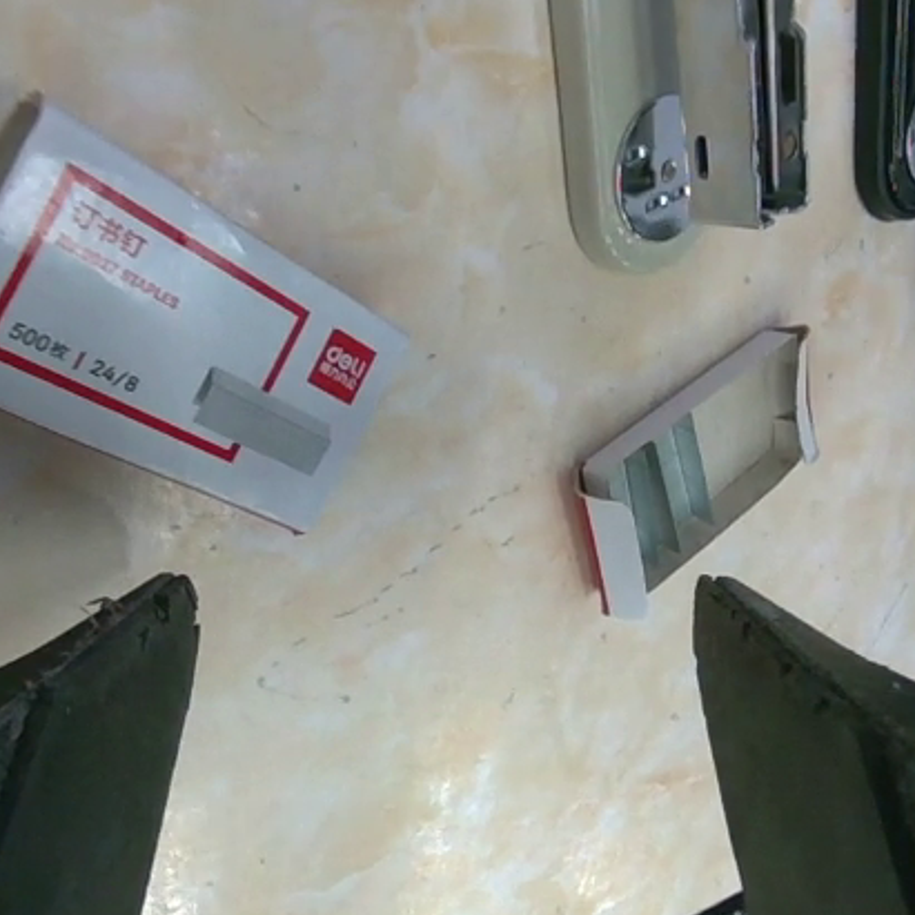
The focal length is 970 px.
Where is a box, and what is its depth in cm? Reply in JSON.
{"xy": [110, 315], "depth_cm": 13.1}
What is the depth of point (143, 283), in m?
0.132
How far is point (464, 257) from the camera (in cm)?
17.9
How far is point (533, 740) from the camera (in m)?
0.239
